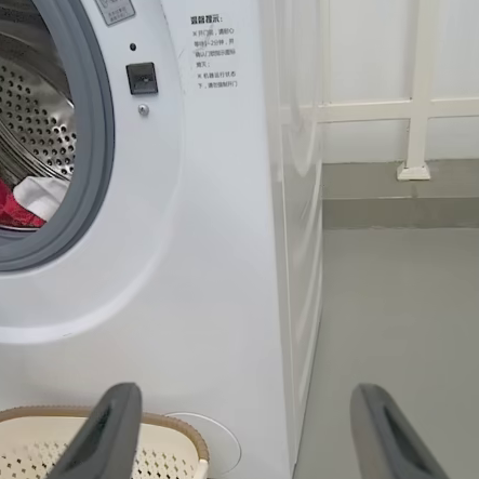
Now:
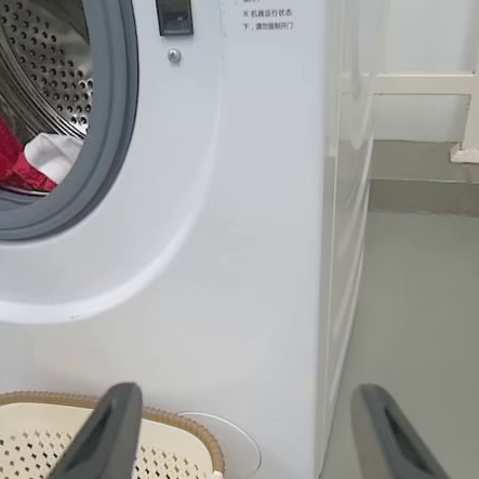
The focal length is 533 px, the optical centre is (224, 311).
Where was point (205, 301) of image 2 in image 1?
[182, 311]
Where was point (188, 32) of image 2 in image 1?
[154, 91]
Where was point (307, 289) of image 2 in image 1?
[267, 294]
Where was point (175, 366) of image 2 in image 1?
[159, 372]
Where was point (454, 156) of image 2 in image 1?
[400, 174]
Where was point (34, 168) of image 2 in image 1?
[22, 207]
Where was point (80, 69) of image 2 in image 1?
[53, 117]
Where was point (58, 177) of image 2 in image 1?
[46, 215]
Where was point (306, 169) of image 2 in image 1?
[257, 195]
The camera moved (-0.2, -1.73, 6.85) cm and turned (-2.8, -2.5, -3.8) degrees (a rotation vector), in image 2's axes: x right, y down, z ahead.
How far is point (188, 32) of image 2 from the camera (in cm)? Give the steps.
In image 1: (154, 91)
Lens distortion: small
With the camera's turn undone = (154, 91) rotated by (2.8, 2.5, 3.8) degrees = (192, 57)
Parallax in y = 57 - 32 = 25 px
Pixels from centre = 57 - 311 = -254 px
Depth = (focal length * move down - pixels from centre * move ahead) / parallax = (533 * (-1.73) - (-254) * 6.85) / 25 = (-922.09 - (-1739.9)) / 25 = 817.81 / 25 = 32.7 cm
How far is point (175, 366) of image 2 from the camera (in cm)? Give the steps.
In image 1: (159, 372)
Lens distortion: small
With the camera's turn undone = (159, 372) rotated by (2.8, 2.5, 3.8) degrees = (180, 342)
Parallax in y = 342 - 366 = -24 px
Pixels from centre = 342 - 311 = 31 px
Depth = (focal length * move down - pixels from centre * move ahead) / parallax = (533 * (-1.73) - 31 * 6.85) / (-24) = (-922.09 - 212.35) / (-24) = -1134.44 / (-24) = 47.3 cm
